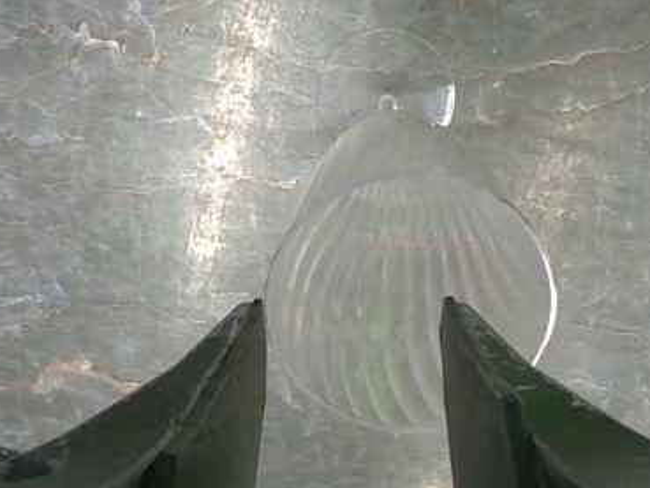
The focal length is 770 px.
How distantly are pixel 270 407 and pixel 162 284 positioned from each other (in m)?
0.086

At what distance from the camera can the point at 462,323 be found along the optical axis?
0.131m

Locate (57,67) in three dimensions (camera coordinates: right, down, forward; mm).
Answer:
(-116, -77, 337)

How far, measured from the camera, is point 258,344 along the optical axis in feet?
0.433

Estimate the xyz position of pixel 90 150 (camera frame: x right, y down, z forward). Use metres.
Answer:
(-0.105, -0.042, 0.350)

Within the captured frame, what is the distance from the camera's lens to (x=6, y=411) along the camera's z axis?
40.7 cm

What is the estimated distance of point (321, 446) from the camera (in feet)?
1.328

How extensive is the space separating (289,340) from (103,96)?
9.07 inches

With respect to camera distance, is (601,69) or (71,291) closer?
(601,69)

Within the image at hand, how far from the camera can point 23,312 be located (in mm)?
384

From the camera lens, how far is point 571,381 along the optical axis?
1.254ft

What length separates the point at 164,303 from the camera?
0.378m

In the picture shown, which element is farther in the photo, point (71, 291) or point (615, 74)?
point (71, 291)

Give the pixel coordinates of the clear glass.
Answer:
[406,265]

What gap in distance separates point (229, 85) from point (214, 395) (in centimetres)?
25.4

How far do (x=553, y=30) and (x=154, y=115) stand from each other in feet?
0.583

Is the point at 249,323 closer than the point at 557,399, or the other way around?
the point at 557,399

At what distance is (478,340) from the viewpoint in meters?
0.120
